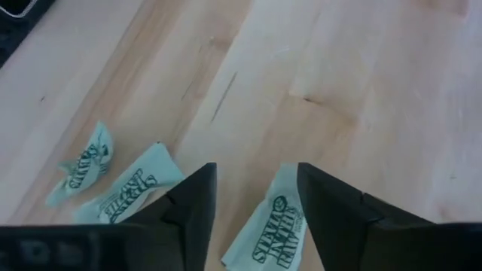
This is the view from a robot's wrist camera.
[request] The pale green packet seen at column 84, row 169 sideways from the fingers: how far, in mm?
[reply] 92 to the left
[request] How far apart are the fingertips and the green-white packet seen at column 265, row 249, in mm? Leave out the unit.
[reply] 39
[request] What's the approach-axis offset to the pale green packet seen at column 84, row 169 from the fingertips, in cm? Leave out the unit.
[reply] 1.8
